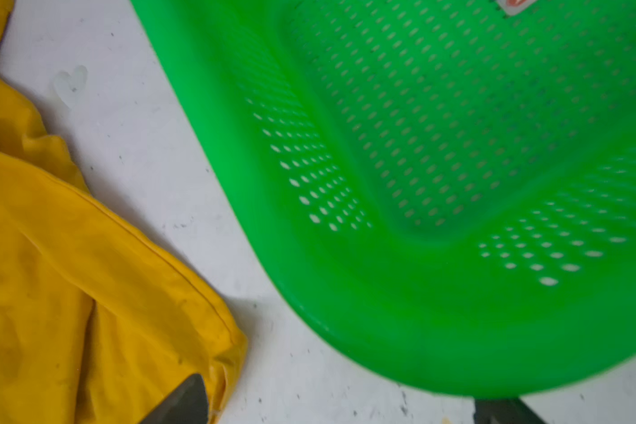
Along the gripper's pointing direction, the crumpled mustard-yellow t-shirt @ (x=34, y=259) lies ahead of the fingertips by 0.13 metres.
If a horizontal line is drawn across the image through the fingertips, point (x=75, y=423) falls below it.
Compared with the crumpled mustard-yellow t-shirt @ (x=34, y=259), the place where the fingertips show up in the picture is lower.
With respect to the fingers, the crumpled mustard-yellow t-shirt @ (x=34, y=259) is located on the left.
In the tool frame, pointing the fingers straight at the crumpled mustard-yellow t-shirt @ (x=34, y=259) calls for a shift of 0.23 metres to the left and 0.04 metres down.
